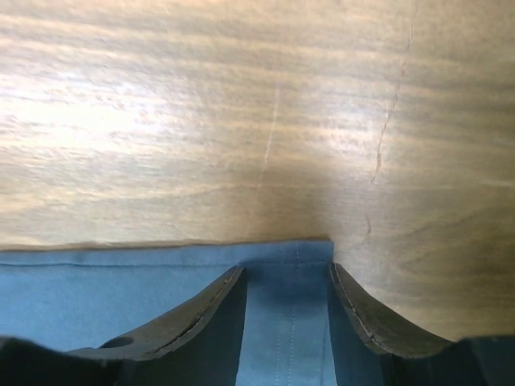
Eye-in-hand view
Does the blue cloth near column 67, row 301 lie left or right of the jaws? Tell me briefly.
Left, that's it.

